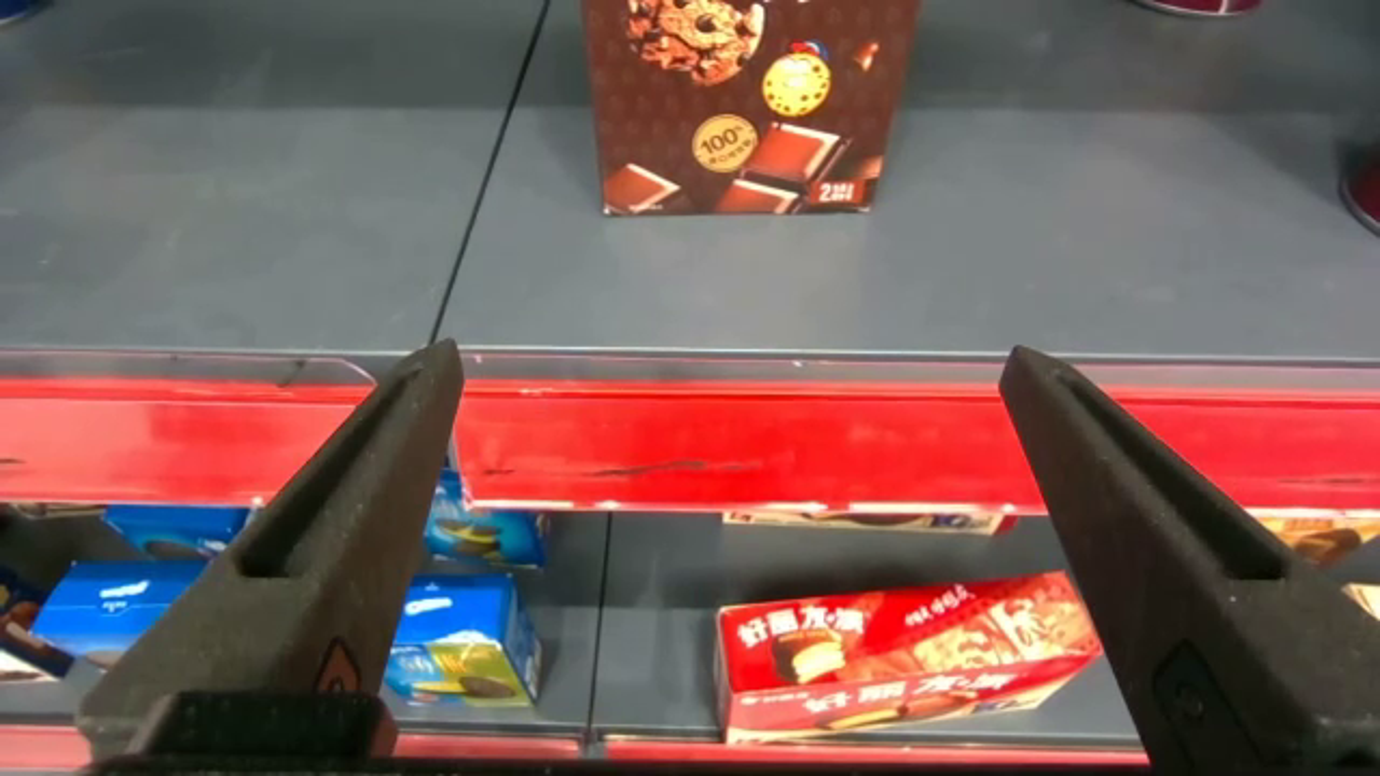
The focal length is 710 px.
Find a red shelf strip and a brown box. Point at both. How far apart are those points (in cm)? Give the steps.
Red shelf strip: at (734, 440), depth ≈ 19.3 cm
Brown box: at (742, 108), depth ≈ 20.3 cm
Gap across the image ≈ 9.5 cm
Depth gap = 20.3 − 19.3 = 1.0 cm
Total distance = √(gap across the image² + depth gap²) = √(9.5² + 1.0²) = 9.6 cm
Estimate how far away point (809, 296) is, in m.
0.209
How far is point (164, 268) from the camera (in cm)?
22.2
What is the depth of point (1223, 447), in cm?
19.2
